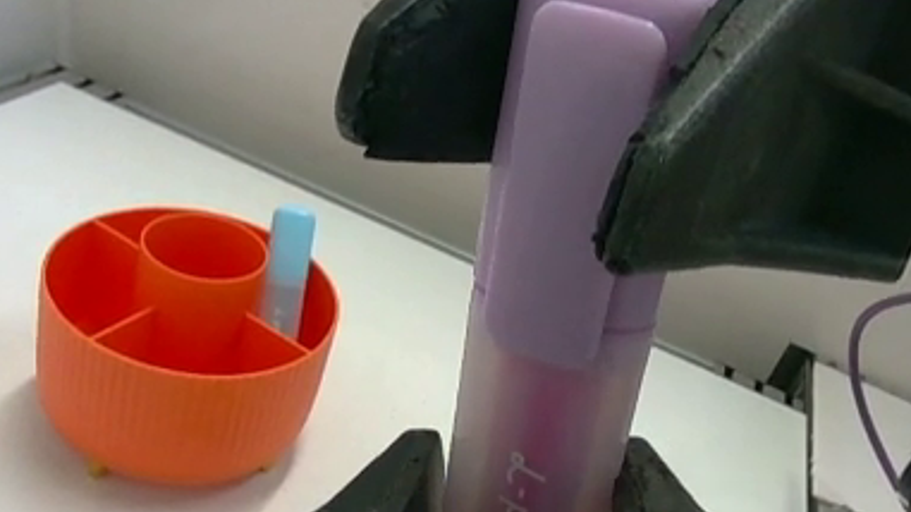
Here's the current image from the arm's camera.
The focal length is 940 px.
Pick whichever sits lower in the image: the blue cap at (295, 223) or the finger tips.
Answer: The finger tips are lower in the image.
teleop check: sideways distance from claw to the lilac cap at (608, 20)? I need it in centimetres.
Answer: Close to 1.1 centimetres to the right.
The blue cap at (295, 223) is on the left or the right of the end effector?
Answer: Going by the photo, left.
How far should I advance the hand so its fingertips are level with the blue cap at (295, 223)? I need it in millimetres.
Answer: 301 millimetres ahead.
